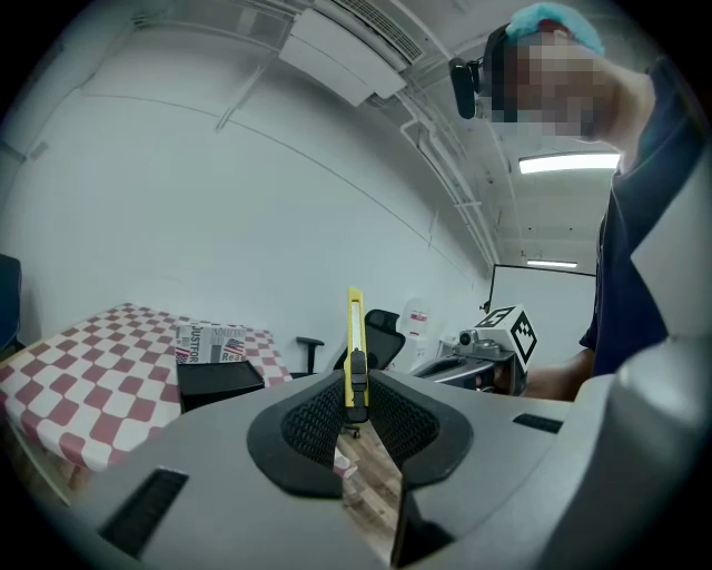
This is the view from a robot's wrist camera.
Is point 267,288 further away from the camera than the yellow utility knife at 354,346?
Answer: Yes
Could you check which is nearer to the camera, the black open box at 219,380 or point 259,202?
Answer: black open box at 219,380
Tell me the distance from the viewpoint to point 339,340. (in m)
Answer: 1.494
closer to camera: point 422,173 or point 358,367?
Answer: point 358,367
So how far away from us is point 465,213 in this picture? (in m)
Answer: 2.097
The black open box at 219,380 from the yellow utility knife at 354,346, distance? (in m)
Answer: 0.515
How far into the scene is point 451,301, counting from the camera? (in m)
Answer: 2.790
